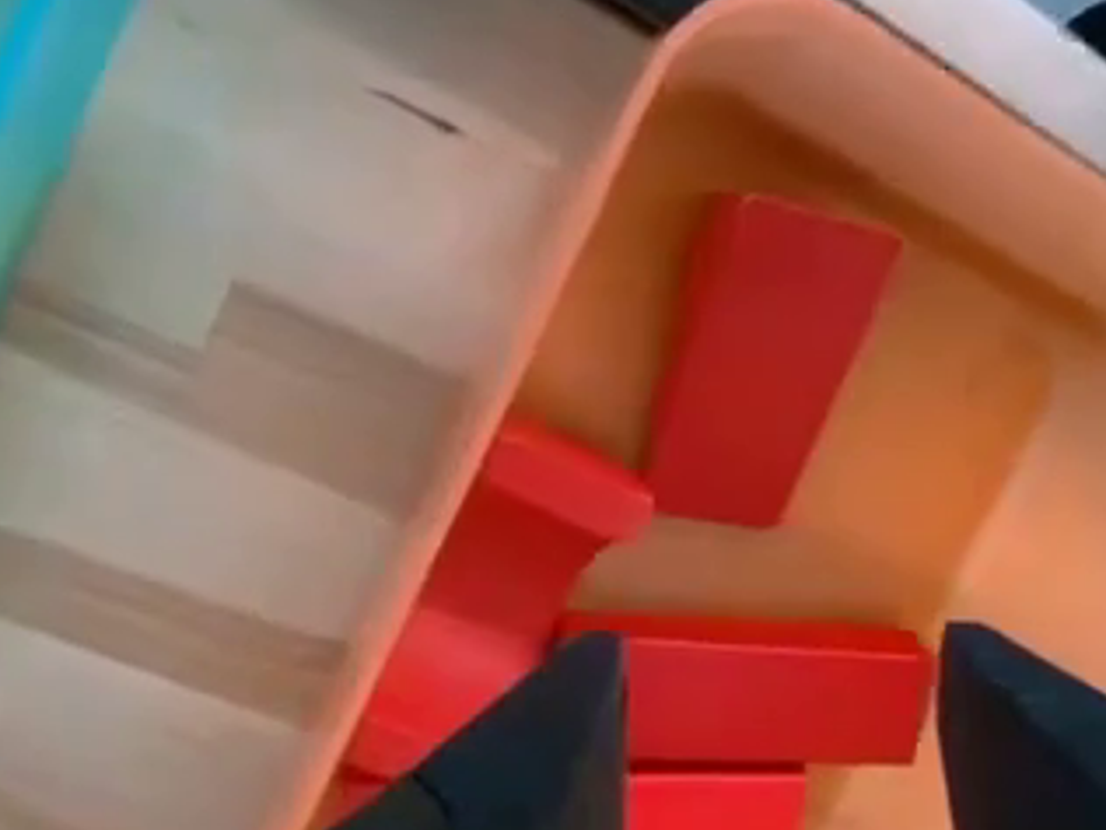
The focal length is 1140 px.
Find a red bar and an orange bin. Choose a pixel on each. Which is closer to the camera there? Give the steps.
Red bar: at (792, 264), depth ≈ 19.1 cm
Orange bin: at (1079, 457), depth ≈ 23.3 cm
Depths: 19.1 < 23.3
Answer: red bar
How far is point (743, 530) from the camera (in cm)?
22.5
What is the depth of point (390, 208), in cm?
19.4
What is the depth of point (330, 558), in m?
0.207
